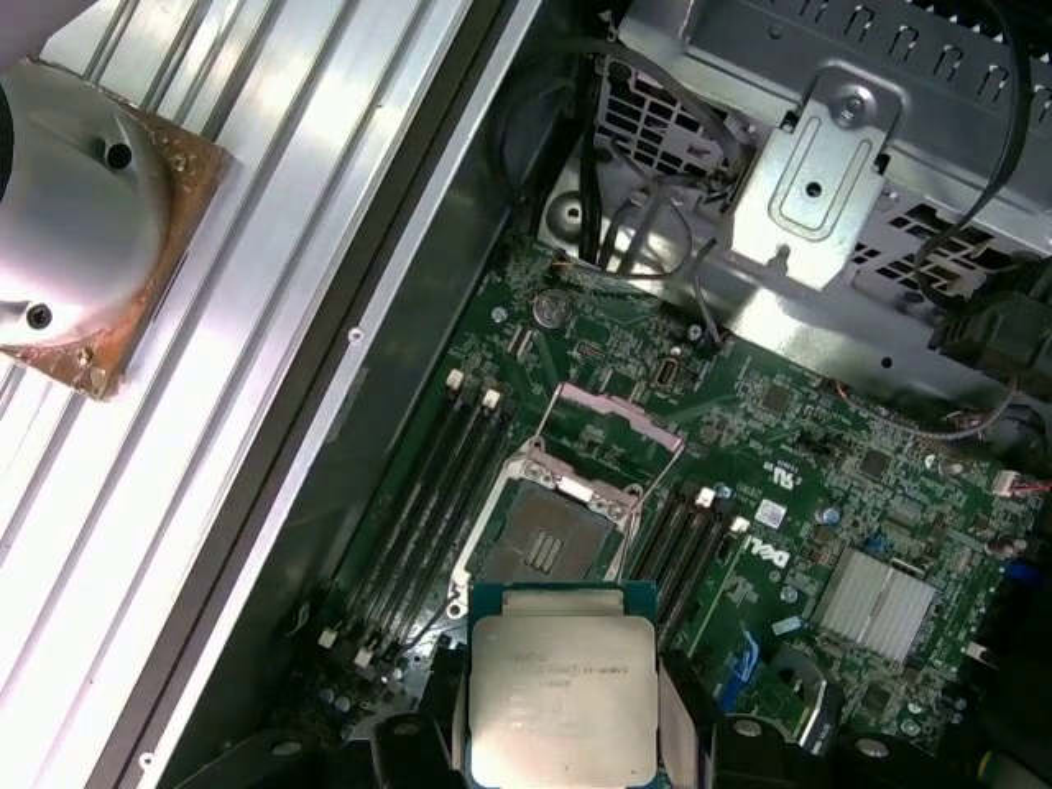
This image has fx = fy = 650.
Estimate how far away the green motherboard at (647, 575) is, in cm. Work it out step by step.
Physical size ≈ 31.0 cm
Edge pixels: (393, 457), (953, 718)
Size in pixels = sqrt((953 - 393)^2 + (718 - 457)^2) = 618 px
Depth = focal length * physical size / size in pixels = 650 * 31.0 / 618 = 32.6 cm
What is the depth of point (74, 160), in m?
0.305
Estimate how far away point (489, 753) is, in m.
0.141
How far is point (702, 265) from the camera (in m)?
0.349
